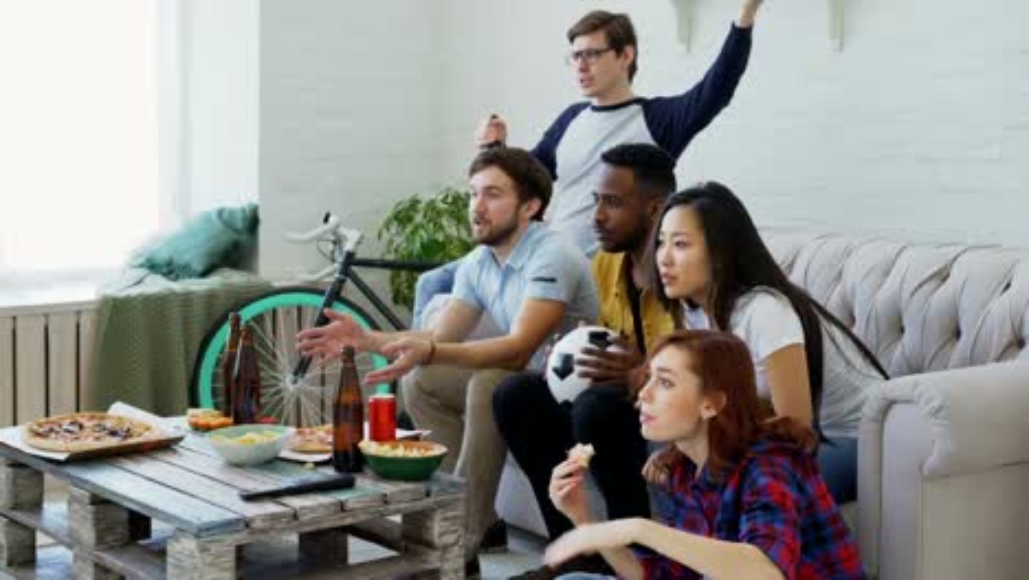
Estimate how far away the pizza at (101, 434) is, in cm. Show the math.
Edge pixels: (25, 440), (151, 425)
Actual size ≈ 26.8 cm
Size in pixels = √((151 - 25)² + (440 - 425)²) = 127 px
Focal length ≈ 1640 px
Distance from the camera = focal length · actual size / size in pixels = 1640 · 26.8 / 127 = 346.1 cm
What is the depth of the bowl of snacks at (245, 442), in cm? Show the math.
Edge pixels: (208, 439), (292, 435)
Actual size ≈ 16.7 cm
Size in pixels = √((292 - 208)² + (439 - 435)²) = 84 px
Distance from the camera = focal length · actual size / size in pixels = 1640 · 16.7 / 84 = 326.0 cm
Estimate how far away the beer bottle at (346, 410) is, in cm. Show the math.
Edge pixels: (348, 347), (347, 473)
Actual size ≈ 24.8 cm
Size in pixels = √((348 - 347)² + (473 - 347)²) = 126 px
Distance from the camera = focal length · actual size / size in pixels = 1640 · 24.8 / 126 = 322.8 cm
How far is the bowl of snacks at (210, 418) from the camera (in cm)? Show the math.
Edge pixels: (186, 420), (233, 420)
Actual size ≈ 10.2 cm
Size in pixels = 233 - 186 = 47 px
Distance from the camera = focal length · actual size / size in pixels = 1640 · 10.2 / 47 = 355.9 cm
